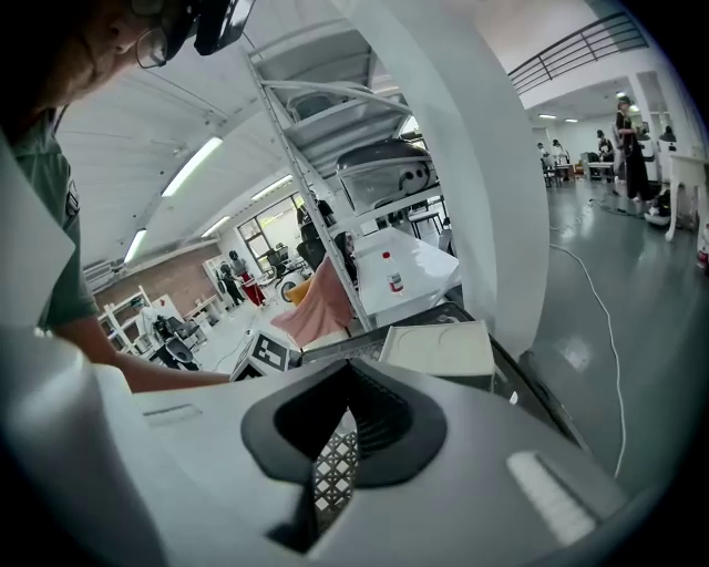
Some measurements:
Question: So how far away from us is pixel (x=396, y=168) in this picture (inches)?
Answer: Somewhere near 20.3 inches.

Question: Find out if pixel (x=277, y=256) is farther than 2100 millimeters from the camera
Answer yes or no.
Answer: yes

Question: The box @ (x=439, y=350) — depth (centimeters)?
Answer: 33.5 centimeters.

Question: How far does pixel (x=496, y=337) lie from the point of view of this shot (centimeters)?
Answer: About 43.7 centimeters.

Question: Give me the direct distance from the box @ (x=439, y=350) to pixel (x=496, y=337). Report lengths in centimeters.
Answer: My estimate is 30.5 centimeters.

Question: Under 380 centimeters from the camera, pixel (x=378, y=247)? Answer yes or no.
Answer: yes

